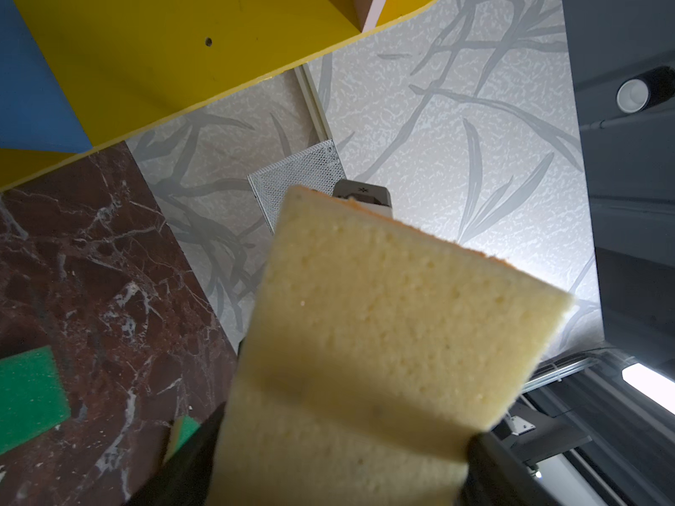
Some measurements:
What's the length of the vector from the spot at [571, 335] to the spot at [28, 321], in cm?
114.2 centimeters.
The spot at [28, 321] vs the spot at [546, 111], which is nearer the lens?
The spot at [28, 321].
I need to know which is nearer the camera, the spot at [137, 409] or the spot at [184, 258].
The spot at [137, 409].
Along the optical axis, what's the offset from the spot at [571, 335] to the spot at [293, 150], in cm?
-18.5 centimeters.
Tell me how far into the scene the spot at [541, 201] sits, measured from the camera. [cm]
71.7 centimeters.
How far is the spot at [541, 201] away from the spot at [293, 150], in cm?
62.9 centimeters.
